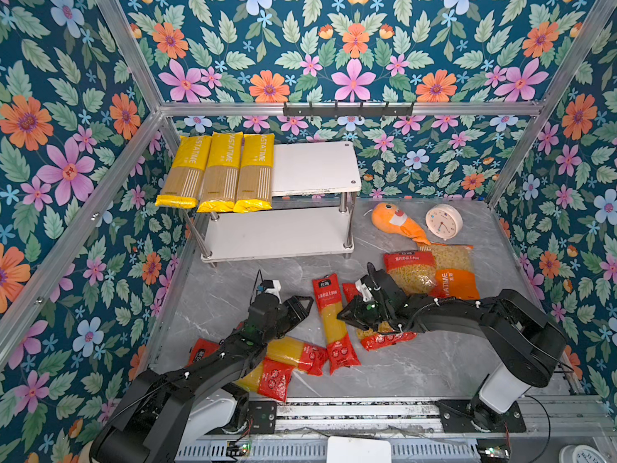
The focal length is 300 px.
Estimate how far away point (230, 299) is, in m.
0.97
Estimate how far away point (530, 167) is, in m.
1.04
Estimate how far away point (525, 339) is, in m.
0.47
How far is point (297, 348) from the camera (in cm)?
84.0
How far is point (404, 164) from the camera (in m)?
1.14
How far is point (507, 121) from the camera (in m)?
1.00
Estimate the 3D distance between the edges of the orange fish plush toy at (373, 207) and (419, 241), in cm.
19.9
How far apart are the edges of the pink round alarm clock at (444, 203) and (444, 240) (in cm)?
14.0
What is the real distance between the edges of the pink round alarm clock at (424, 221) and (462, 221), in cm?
13.1
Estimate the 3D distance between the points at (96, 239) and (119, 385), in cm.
40.1
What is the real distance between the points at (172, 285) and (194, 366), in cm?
62.5
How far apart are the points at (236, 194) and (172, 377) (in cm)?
41.4
